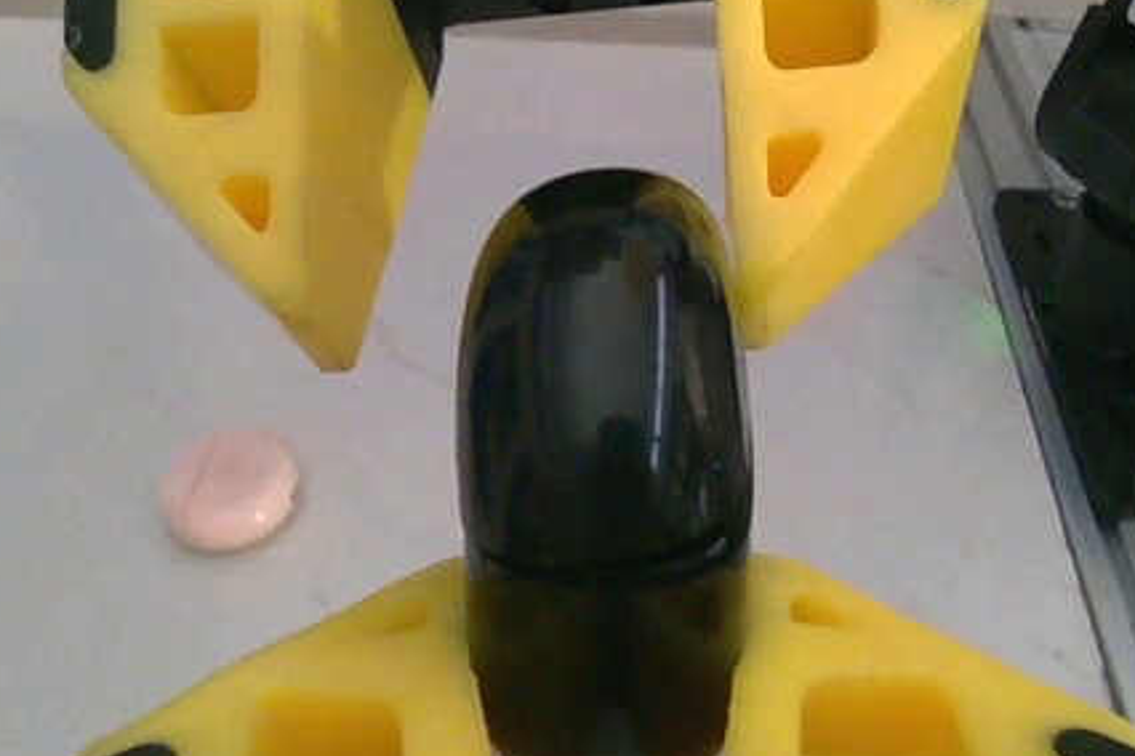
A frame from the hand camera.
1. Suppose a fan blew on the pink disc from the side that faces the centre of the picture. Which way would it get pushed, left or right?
left
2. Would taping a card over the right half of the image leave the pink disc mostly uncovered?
yes
